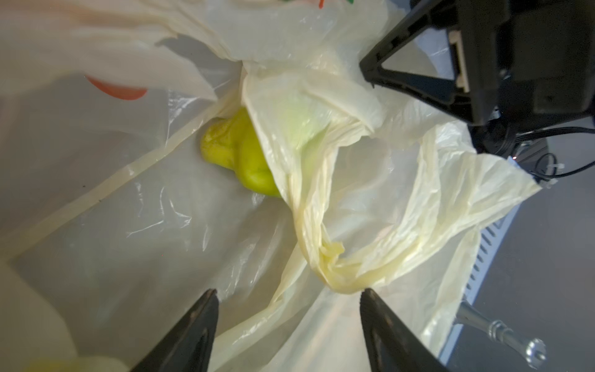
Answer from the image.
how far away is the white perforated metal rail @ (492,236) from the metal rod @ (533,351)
4.9 inches.
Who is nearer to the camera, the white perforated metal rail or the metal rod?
The metal rod.
